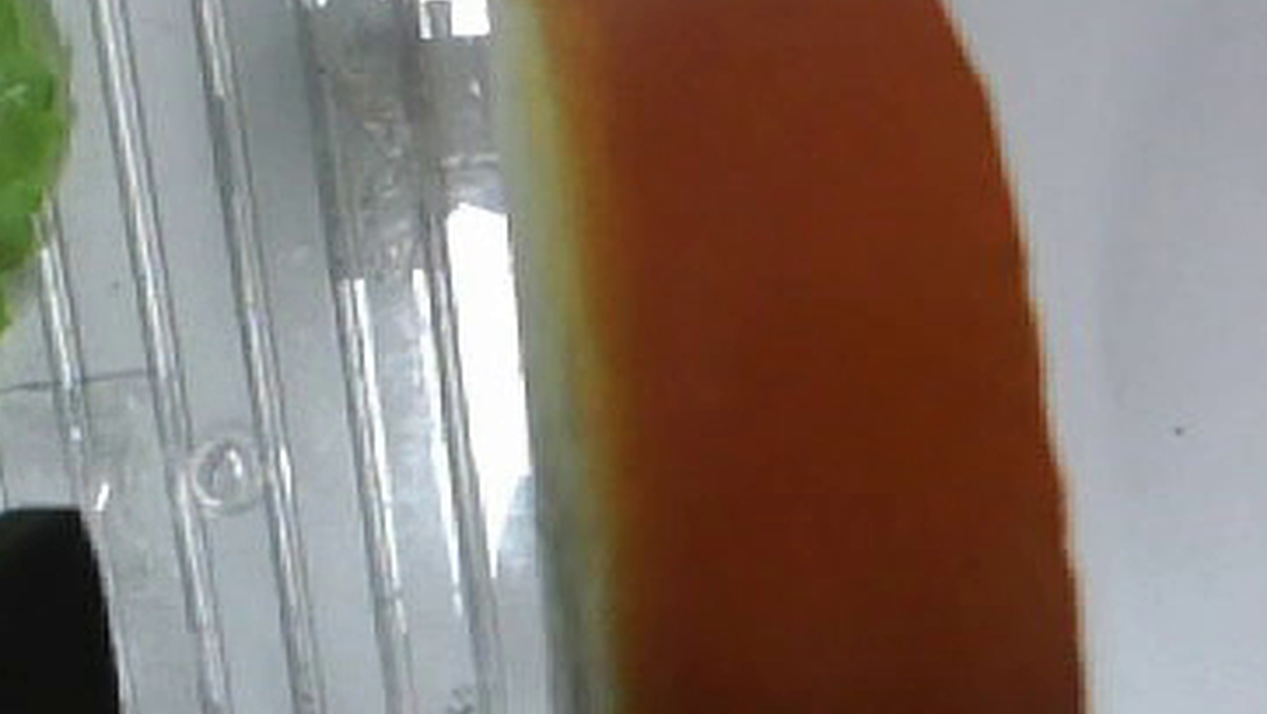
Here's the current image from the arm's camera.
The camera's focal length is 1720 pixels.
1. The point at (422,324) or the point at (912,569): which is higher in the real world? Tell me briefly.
The point at (912,569) is higher.
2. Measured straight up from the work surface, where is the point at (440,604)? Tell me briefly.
Its height is 0.00m.
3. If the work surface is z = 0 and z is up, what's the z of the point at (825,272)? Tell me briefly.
It's 0.13m up.
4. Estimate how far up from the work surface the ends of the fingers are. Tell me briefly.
The drop is 0.09m.
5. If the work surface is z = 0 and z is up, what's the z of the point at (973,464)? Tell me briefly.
It's 0.14m up.
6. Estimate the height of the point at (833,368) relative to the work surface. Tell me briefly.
Its height is 0.14m.
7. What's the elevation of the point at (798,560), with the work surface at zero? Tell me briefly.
Its height is 0.14m.
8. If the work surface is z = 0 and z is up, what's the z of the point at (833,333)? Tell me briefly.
Its height is 0.13m.
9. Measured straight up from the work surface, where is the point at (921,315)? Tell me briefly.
It's 0.13m up.
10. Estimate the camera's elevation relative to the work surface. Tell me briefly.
It's 0.20m up.
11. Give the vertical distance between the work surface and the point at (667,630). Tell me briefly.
It's 0.14m up.
